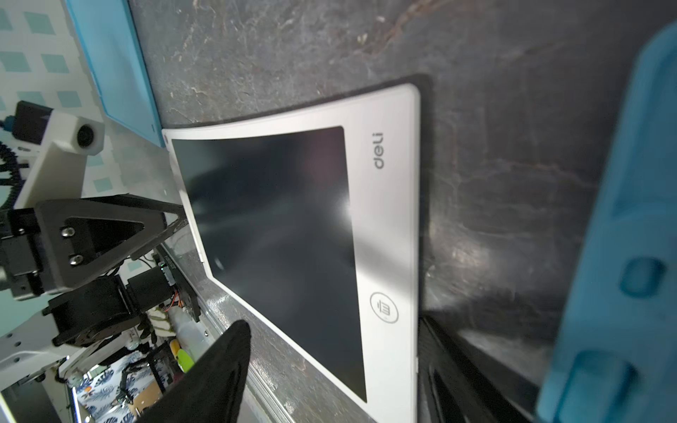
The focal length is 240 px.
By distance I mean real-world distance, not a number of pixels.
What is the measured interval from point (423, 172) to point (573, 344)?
0.189ft

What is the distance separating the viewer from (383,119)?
7.8 cm

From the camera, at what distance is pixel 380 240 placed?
0.09 meters

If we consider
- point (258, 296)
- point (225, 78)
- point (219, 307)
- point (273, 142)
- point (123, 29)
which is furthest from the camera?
point (219, 307)

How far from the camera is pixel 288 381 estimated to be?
218 mm

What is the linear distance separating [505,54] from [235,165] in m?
0.14

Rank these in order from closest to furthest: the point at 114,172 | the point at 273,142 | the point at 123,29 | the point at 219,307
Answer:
the point at 273,142 → the point at 123,29 → the point at 219,307 → the point at 114,172

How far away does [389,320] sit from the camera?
102mm

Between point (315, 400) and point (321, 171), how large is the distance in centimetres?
18.3

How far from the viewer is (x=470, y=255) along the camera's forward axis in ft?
0.25

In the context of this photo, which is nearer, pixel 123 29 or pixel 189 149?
pixel 189 149

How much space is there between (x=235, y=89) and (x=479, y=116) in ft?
0.41

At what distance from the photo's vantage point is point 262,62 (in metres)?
0.11

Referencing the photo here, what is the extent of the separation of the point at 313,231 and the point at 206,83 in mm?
119

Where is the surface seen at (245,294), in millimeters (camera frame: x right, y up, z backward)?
(-81, -74, -217)

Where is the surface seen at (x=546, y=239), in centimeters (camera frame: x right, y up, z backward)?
(5.5, -0.8, -6.1)

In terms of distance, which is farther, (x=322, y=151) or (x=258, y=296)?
(x=258, y=296)

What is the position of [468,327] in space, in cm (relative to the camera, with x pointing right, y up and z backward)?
(4.8, -3.9, -8.4)

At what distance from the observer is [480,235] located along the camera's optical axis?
0.07m

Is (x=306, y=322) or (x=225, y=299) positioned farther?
(x=225, y=299)

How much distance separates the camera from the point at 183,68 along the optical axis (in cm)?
17.0

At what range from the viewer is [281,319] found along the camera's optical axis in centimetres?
18.0
